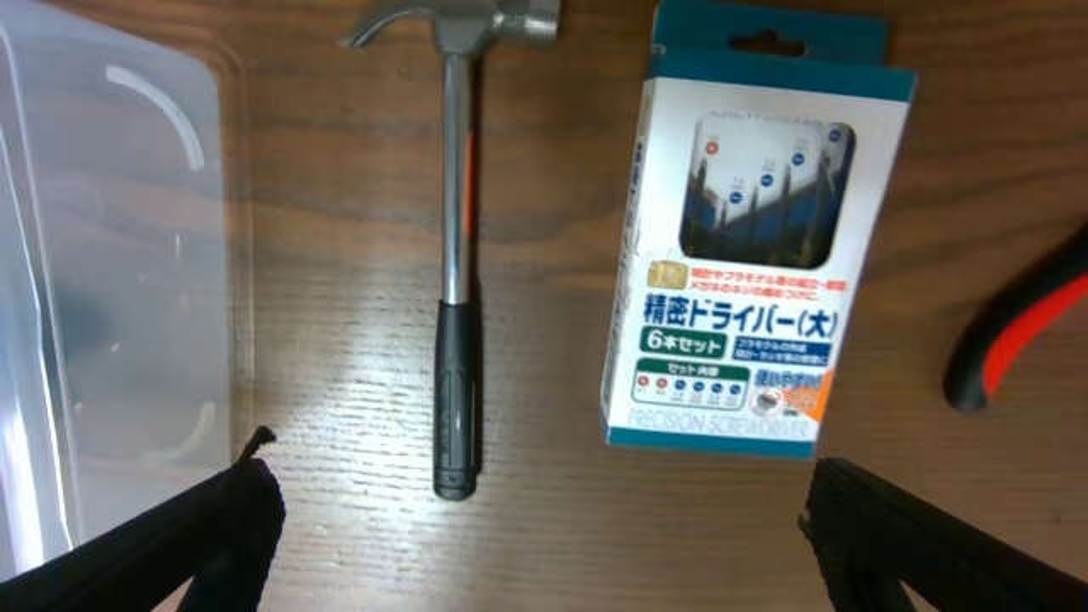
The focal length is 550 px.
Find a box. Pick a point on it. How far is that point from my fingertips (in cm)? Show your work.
Where the fingertips would meet: pixel (537, 506), depth ≈ 9.5 cm
Box: pixel (769, 128), depth ≈ 17.1 cm
Ahead = object depth − fingertip depth = 17.1 − 9.5 = 7.6 cm
Right of the fingertips ≈ 7.2 cm
Down from the fingertips ≈ -8.9 cm
Straight-line distance = √(ahead² + right² + down²) = √(7.6² + 7.2² + (-8.9)²) = 13.7 cm
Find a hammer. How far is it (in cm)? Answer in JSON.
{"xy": [459, 45], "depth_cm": 16.5}
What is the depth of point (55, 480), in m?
0.23
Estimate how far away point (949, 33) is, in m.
0.18
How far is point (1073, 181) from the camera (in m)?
0.19
